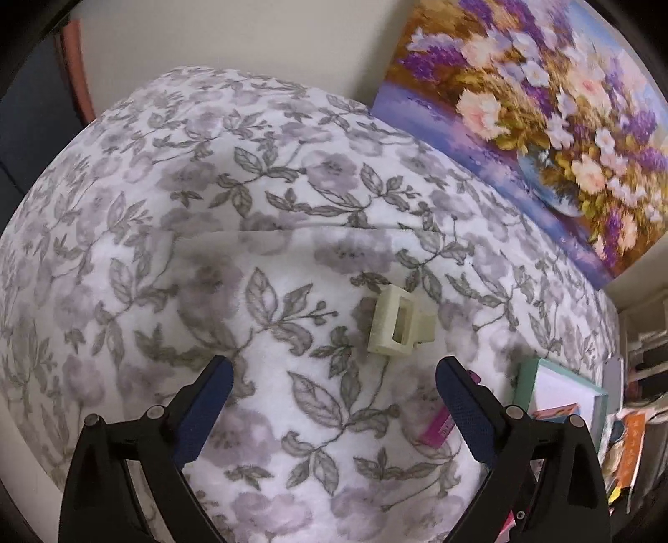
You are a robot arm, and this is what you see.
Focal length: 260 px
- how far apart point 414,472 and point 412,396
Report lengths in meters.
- around 0.074 m
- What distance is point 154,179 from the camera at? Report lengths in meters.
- around 0.227 m
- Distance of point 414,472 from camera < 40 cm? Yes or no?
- yes
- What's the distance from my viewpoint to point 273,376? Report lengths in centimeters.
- around 18.6 cm
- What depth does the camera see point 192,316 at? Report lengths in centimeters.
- around 18.8 cm
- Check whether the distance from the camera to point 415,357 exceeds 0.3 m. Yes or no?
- no
